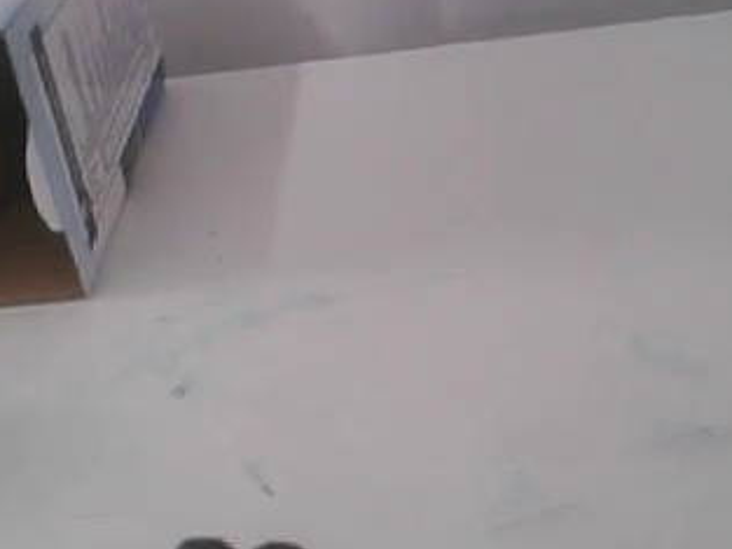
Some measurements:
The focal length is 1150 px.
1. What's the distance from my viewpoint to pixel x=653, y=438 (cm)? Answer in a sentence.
The range from the camera to pixel x=653, y=438 is 42.5cm.
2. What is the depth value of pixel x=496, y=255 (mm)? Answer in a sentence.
Pixel x=496, y=255 appears at a camera distance of 530mm.
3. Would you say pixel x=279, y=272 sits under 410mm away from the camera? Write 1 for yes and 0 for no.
0
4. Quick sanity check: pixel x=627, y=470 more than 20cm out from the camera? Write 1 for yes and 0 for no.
1
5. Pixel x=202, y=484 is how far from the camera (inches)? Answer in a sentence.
Along the camera's viewing axis, pixel x=202, y=484 is 16.7in out.
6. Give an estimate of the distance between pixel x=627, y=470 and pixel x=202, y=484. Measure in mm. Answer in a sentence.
A string stretched from pixel x=627, y=470 to pixel x=202, y=484 would measure 152mm.
